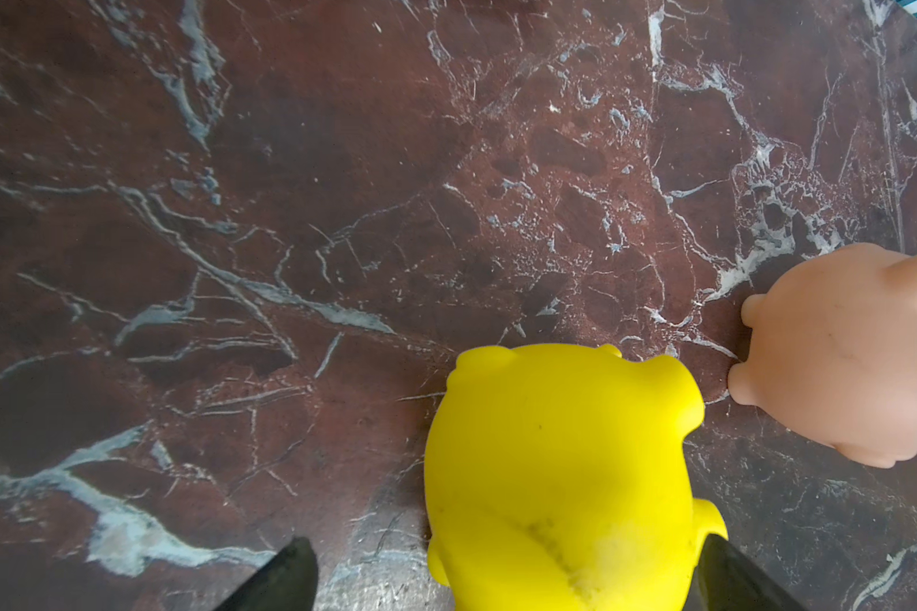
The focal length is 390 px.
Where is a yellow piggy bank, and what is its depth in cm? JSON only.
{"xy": [570, 527], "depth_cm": 11.2}
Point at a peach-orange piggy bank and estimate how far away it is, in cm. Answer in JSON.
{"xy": [874, 335], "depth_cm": 20.2}
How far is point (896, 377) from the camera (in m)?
0.196
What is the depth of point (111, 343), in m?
0.149
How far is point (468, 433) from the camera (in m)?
0.128
